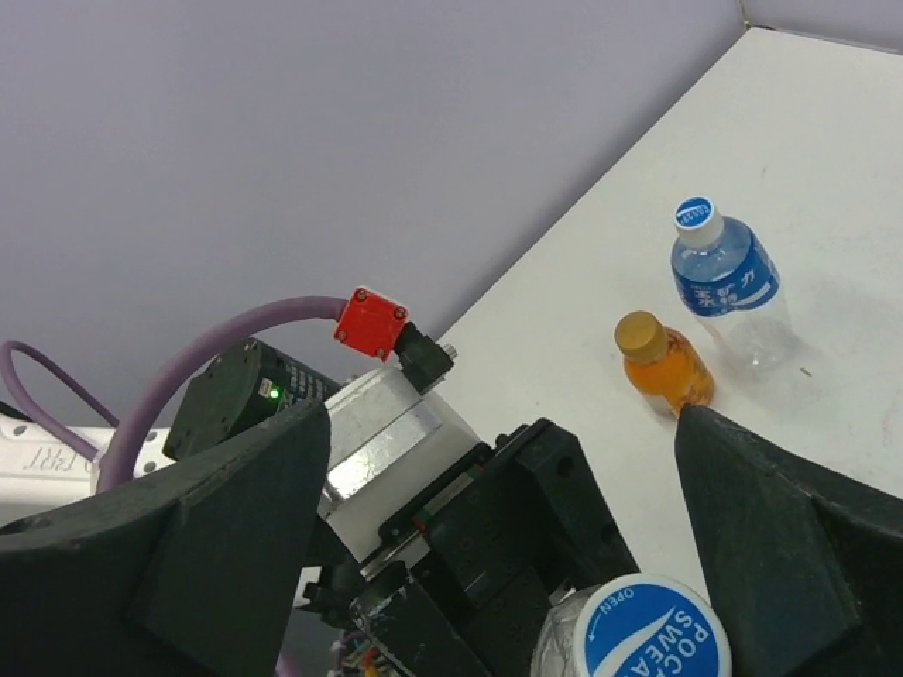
<question>If I'm looking through this camera, how far away is the blue bottle near (727, 275)?</question>
<answer>~44.6 cm</answer>
<question>Is the small orange bottle near (669, 374) further left than the gripper is? Reply YES or NO.</question>
<answer>NO</answer>
<question>What's the approach-axis offset to the small orange bottle near (669, 374) from the fingertips?</question>
<answer>~23.1 cm</answer>
<question>What distance separates the orange-gold cap near (639, 334) from the camera?</question>
<answer>~51.0 cm</answer>
<question>Gripper needs to go left or right to reach the blue bottle near (727, 275)?</question>
<answer>right</answer>
